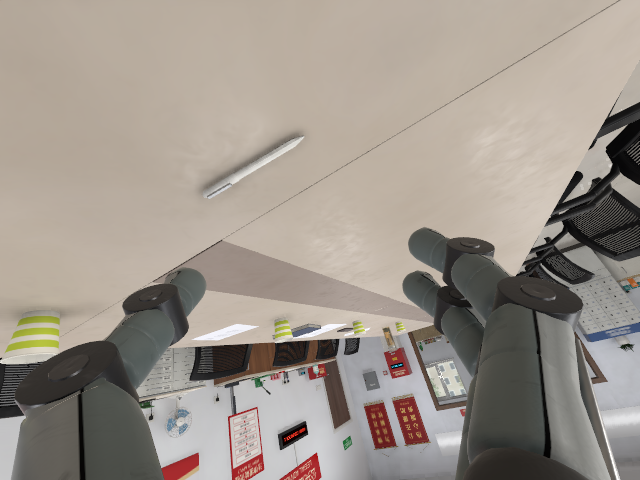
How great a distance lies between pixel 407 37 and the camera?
0.22 meters

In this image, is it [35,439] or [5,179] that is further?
[5,179]

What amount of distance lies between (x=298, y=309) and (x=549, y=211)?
811 millimetres

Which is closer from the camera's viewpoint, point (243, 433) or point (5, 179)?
point (5, 179)

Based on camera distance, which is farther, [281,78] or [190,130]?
[190,130]

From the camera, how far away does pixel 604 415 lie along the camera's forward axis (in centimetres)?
421.4

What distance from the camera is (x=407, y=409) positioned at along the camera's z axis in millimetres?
5615

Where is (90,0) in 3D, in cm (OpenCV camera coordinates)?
(-13.9, -14.5, 16.0)

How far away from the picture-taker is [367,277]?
82.4 cm

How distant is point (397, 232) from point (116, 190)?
48.6 cm

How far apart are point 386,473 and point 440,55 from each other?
24.240ft

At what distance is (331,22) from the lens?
199mm

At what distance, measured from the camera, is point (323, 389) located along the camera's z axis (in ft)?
17.95

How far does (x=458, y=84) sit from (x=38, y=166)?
41.8 centimetres

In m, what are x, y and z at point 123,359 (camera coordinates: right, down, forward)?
(-0.056, 0.034, 0.075)

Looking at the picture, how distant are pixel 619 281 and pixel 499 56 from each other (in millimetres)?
6380

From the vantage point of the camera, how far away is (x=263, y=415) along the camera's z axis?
3.96m

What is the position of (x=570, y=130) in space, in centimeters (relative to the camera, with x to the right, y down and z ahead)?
(37.4, -16.3, 39.3)

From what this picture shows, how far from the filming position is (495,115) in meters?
0.33

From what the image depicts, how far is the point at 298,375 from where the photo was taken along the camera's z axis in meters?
5.00

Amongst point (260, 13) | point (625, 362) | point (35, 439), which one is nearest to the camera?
point (35, 439)

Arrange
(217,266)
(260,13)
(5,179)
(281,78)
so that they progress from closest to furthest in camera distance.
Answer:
(260,13), (281,78), (5,179), (217,266)

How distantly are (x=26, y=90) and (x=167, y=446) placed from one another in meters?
3.73
